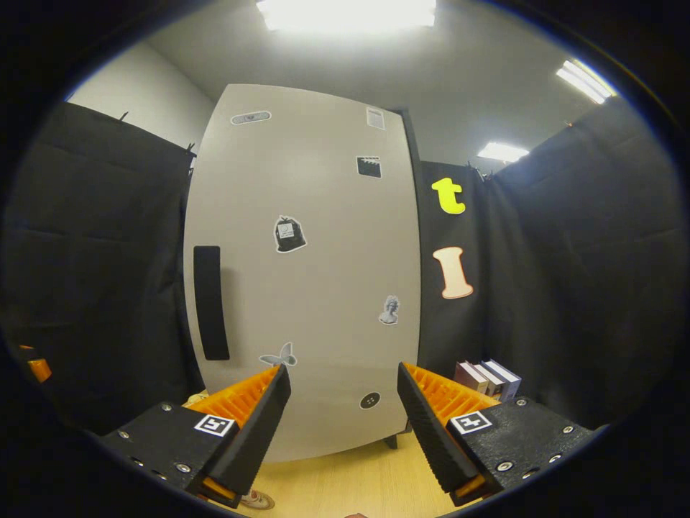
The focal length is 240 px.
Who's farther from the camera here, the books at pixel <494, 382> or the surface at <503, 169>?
The surface at <503, 169>
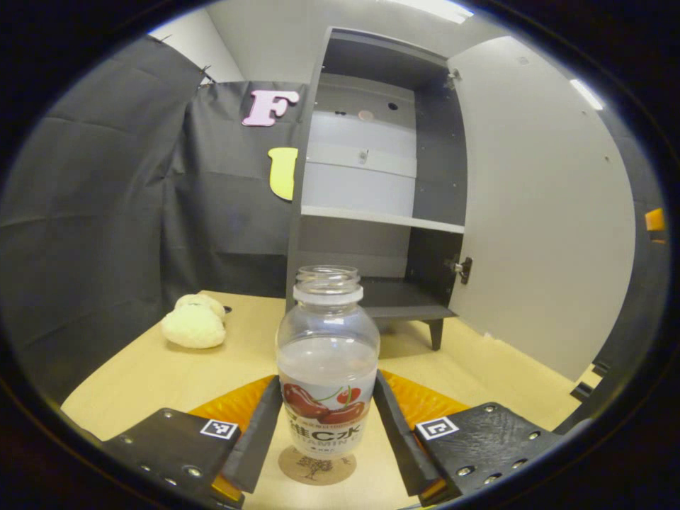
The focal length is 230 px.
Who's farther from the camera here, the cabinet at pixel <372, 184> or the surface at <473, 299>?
The cabinet at pixel <372, 184>
